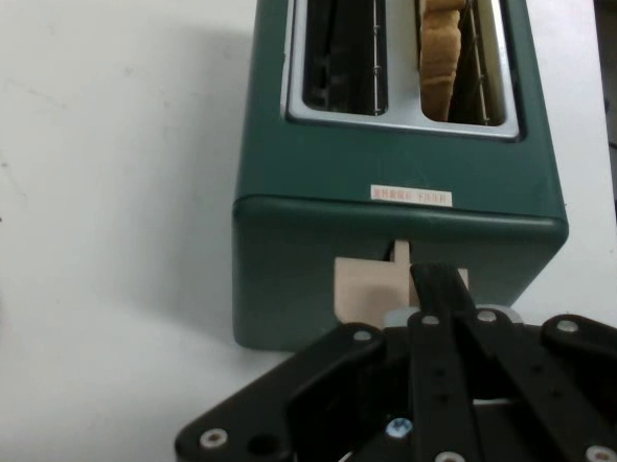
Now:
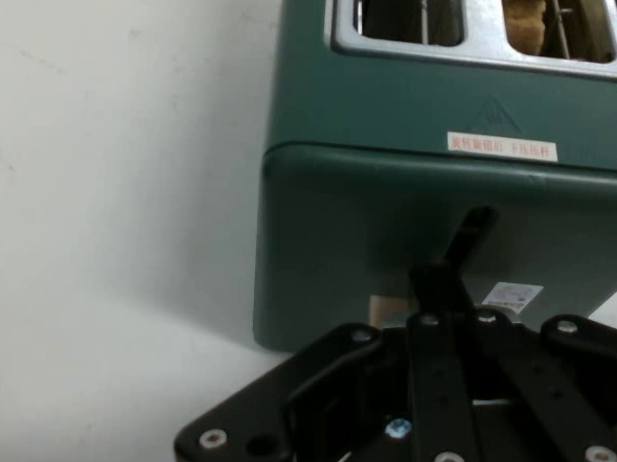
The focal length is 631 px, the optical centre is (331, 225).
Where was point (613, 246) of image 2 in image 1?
[503, 266]
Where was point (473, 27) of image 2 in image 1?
[395, 100]
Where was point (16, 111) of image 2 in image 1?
[26, 143]
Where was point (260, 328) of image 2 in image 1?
[240, 333]
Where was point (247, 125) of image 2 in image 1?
[228, 153]
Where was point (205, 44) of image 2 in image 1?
[190, 80]
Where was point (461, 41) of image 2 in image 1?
[386, 111]
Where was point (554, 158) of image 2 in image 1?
[450, 203]
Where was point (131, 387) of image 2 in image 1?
[131, 381]
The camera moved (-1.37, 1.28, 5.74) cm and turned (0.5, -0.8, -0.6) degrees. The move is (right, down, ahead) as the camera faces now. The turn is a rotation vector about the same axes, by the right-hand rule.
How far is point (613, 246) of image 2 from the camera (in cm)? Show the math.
Same point in image 1: (503, 266)
Lens distortion: small
Corrected for the turn = (503, 266) rotated by (-0.5, 0.8, 0.6) degrees = (512, 274)
Shift in x = 512 − 613 = -101 px
Pixels from centre = 512 − 331 = 181 px
Depth = (focal length × move right − pixels from centre × move ahead) / shift = (631 × (-1.37) − 181 × 5.74) / (-101) = (-864.47 − 1038.94) / (-101) = -1903.41 / (-101) = 18.8 cm
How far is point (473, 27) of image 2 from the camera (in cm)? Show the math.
Same point in image 1: (395, 100)
Lens distortion: small
Corrected for the turn = (395, 100) rotated by (-0.5, 0.8, 0.6) degrees = (405, 106)
Shift in y = 106 − 27 = 79 px
Pixels from centre = 106 − 225 = -119 px
Depth = (focal length × move down − pixels from centre × move ahead) / shift = (631 × 1.28 − (-119) × 5.74) / 79 = (807.68 − (-683.06)) / 79 = 1490.74 / 79 = 18.9 cm
